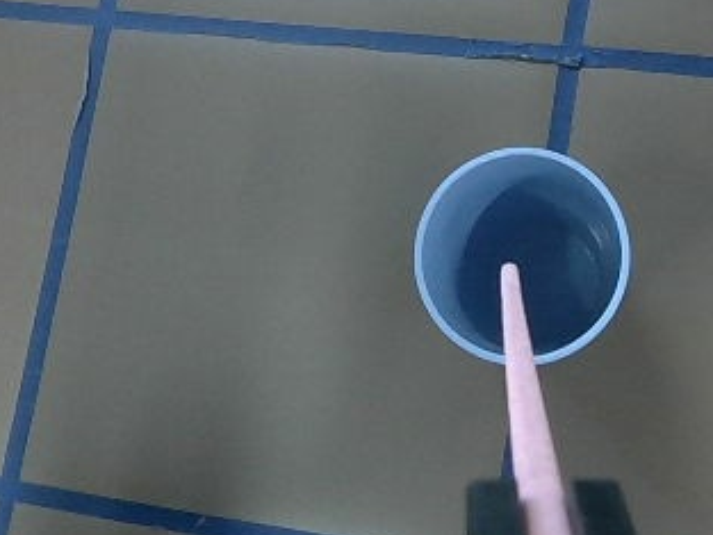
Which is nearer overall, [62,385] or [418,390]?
[418,390]

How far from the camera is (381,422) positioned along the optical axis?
49.2cm

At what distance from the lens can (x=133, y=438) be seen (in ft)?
1.722

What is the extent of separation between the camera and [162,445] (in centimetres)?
52.0

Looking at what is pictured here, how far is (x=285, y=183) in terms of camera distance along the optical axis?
0.518 m

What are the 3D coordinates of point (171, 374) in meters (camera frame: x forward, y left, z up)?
(0.523, 0.087, -0.050)

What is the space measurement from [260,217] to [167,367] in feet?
0.275

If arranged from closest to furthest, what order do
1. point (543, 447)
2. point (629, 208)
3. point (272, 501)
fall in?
point (543, 447)
point (629, 208)
point (272, 501)

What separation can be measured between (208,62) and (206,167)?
5.4 centimetres

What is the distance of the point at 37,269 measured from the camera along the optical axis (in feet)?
1.801

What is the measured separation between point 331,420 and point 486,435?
7.2 centimetres

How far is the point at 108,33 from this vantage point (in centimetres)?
55.3

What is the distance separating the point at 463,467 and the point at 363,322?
0.080m

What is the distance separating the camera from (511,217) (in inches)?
18.22

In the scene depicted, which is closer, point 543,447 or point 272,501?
point 543,447

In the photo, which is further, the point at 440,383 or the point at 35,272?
the point at 35,272

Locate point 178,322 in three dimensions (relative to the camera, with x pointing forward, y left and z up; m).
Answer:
(0.525, 0.084, -0.026)

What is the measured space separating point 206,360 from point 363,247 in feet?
0.303

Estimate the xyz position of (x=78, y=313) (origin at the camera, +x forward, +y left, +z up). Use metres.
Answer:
(0.540, 0.135, -0.021)

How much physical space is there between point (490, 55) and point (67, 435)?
0.273m

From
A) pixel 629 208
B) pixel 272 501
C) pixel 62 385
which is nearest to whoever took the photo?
pixel 629 208

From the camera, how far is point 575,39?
485 mm

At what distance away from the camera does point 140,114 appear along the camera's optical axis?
1.782 ft
